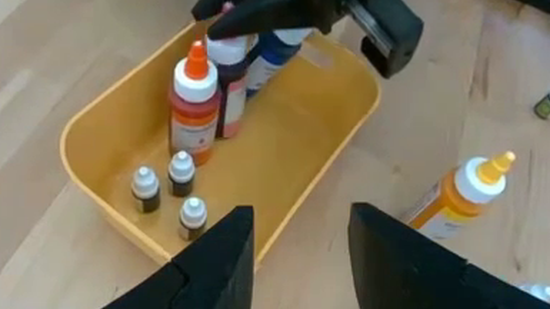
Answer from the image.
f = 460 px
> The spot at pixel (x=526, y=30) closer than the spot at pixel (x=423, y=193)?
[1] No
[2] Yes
1
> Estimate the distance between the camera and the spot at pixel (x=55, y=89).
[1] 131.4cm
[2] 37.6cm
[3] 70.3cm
2
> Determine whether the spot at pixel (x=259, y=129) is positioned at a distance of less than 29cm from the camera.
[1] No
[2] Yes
1
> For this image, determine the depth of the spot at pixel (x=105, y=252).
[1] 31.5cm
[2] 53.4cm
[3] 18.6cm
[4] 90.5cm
1
